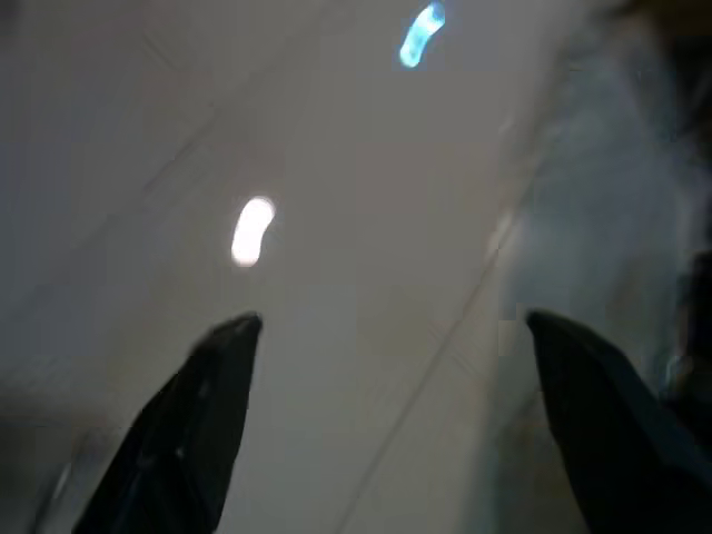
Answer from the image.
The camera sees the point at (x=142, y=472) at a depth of 2.6 inches.
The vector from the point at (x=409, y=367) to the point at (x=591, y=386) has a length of 31.6 inches.
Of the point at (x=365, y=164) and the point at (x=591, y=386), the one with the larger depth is the point at (x=365, y=164).
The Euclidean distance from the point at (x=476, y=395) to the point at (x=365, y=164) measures 20.5 inches.
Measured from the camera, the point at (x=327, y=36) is 33.6 inches away.
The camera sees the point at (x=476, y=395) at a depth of 36.6 inches.
